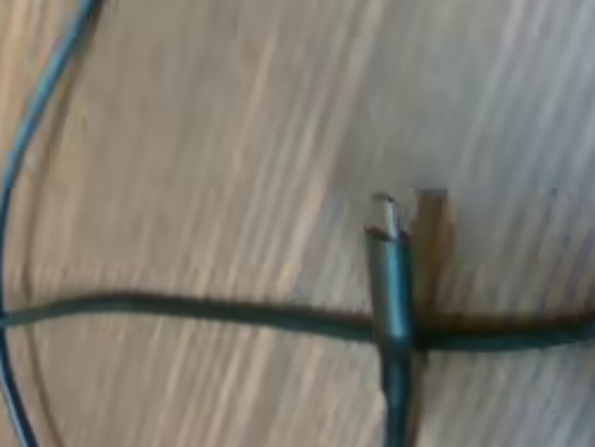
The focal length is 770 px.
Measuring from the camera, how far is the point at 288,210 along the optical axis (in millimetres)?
192

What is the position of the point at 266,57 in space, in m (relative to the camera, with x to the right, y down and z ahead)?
(-0.008, -0.042, 0.190)

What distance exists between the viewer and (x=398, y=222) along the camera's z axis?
17.2 cm

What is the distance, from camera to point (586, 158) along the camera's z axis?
5.85 inches

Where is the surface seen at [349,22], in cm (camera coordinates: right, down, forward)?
(1.2, -4.7, 17.5)

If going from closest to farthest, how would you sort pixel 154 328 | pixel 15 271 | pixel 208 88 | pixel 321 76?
pixel 321 76 < pixel 208 88 < pixel 154 328 < pixel 15 271

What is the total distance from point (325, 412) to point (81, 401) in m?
0.10

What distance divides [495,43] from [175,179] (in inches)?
3.84

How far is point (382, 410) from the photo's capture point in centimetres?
18.1

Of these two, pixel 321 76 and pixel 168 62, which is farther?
pixel 168 62

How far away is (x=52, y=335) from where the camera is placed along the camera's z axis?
0.26 meters

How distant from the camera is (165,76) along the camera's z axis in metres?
0.21

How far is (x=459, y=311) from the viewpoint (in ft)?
0.55

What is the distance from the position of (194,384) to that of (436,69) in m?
0.11

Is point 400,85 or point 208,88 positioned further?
point 208,88

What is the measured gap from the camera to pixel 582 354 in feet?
0.50

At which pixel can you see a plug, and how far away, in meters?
(386,245), 0.161 meters

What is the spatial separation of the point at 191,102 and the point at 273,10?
0.04 meters
